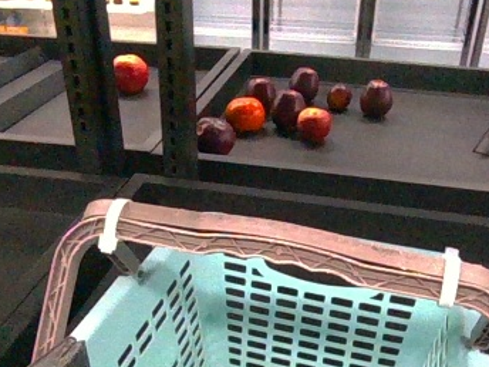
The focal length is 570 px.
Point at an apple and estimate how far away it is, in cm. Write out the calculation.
Location: (314, 121)
Endpoints: (297, 121), (330, 129)
Apparent size = √((330 − 297)² + (129 − 121)²) = 34 px
Real size ≈ 7.3 cm
Depth = focal length × real size ÷ apparent size = 570 × 7.3 ÷ 34 = 122.4 cm
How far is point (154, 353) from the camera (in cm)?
49.4
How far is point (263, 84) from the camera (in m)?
1.338
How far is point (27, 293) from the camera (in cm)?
64.3
